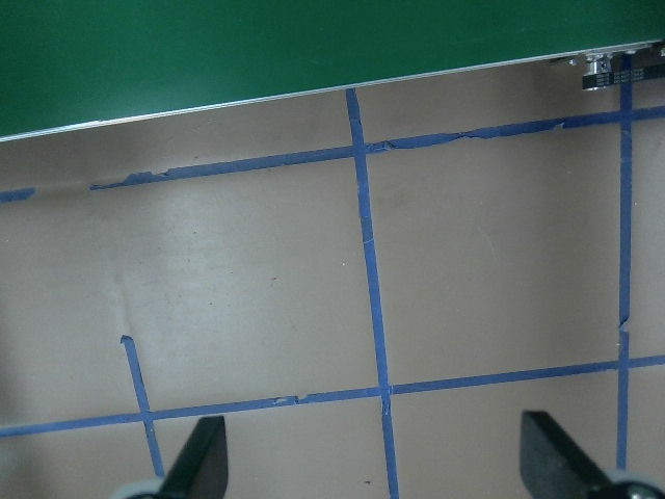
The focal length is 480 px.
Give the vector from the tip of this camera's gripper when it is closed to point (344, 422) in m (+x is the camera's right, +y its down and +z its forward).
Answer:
(-0.005, 0.122, 0.337)

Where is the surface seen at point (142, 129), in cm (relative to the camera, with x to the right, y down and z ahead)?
(-17.7, -10.5, 43.3)

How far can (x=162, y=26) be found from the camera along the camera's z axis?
348 millimetres

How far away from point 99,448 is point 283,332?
0.238 m

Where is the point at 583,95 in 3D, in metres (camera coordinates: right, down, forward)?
(0.216, -0.134, 0.423)

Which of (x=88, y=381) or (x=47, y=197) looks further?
(x=88, y=381)

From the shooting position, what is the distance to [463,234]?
45.2cm

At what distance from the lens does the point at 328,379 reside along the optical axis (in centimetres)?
48.6

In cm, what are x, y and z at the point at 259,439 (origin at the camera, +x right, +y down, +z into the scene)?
(-8.3, 20.1, 50.1)

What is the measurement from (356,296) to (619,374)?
0.911 ft

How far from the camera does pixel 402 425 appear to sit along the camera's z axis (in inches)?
19.54

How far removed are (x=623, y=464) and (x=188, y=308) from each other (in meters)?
0.480

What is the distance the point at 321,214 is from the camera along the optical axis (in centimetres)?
44.9

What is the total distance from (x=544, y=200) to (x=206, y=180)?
1.027 ft

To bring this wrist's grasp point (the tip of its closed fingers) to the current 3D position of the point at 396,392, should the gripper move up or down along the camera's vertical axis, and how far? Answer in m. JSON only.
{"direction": "down", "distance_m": 0.088}

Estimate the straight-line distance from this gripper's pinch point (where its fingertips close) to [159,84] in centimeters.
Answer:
30.1

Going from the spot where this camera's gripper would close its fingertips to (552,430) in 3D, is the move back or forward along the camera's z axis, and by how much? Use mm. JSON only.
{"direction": "back", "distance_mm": 30}

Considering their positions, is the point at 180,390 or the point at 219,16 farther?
the point at 180,390

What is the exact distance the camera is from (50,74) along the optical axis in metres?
0.355

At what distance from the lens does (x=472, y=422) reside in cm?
49.5

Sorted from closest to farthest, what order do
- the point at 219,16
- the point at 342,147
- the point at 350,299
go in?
the point at 219,16
the point at 342,147
the point at 350,299

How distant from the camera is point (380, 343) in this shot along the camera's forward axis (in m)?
0.477

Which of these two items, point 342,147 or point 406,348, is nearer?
point 342,147

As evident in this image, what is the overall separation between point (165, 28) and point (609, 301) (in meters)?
0.457

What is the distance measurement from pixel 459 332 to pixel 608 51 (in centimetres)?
27.0

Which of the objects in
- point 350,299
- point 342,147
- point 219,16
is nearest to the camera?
point 219,16

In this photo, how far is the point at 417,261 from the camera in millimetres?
458
